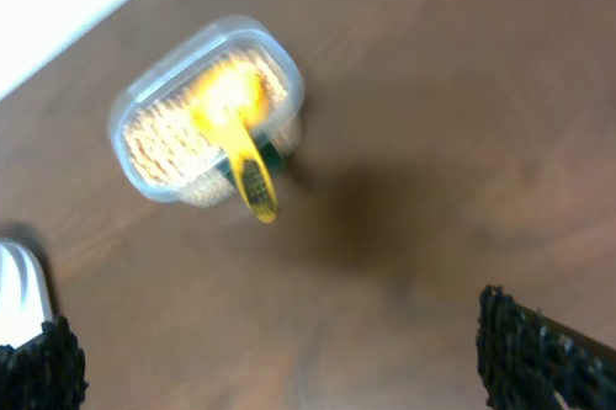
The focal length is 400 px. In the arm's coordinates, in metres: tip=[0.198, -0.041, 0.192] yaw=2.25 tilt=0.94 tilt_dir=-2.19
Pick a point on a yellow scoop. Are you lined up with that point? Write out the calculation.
Yellow scoop: pixel (232, 102)
Spot straight below the gripper: (370, 383)
Error right in the image ≈ -0.083 m
Error up in the image ≈ 0.211 m
Image right, in the arm's axes = (cos(yaw), sin(yaw)) = (cos(2.25), sin(2.25)) = (-0.628, 0.778)
Image up, in the arm's axes = (-sin(yaw), cos(yaw)) = (-0.778, -0.628)
Move = error right · image right + error up · image up = -0.083 · (-0.628, 0.778) + 0.211 · (-0.778, -0.628) = (-0.112, -0.197) m
New position = tip + move = (0.198, -0.041) + (-0.112, -0.197) = (0.086, -0.238) m
Length of the move = √((-0.112)² + (-0.197)²) = 0.227 m
Lined up (within 0.02 m)? 0.227 ≥ 0.02, so no
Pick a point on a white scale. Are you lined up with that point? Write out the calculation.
White scale: pixel (6, 260)
Spot straight below the gripper: (370, 383)
Error right in the image ≈ -0.330 m
Error up in the image ≈ 0.107 m
Image right, in the arm's axes = (cos(yaw), sin(yaw)) = (cos(2.25), sin(2.25)) = (-0.628, 0.778)
Image up, in the arm's axes = (-sin(yaw), cos(yaw)) = (-0.778, -0.628)
Move = error right · image right + error up · image up = -0.330 · (-0.628, 0.778) + 0.107 · (-0.778, -0.628) = (0.124, -0.324) m
New position = tip + move = (0.198, -0.041) + (0.124, -0.324) = (0.322, -0.365) m
Length of the move = √(0.124² + (-0.324)²) = 0.347 m
Lined up (within 0.02 m)? 0.347 ≥ 0.02, so no
